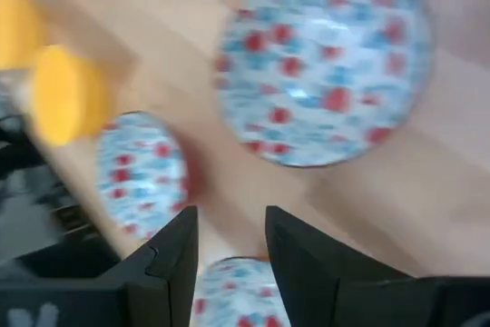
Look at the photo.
How far must I push the gripper forward so the fingertips line up with the patterned mini bowl @ 237,296? -> About 11.0cm
Which way is the patterned mini bowl @ 237,296 from the gripper, left or right? -> Right
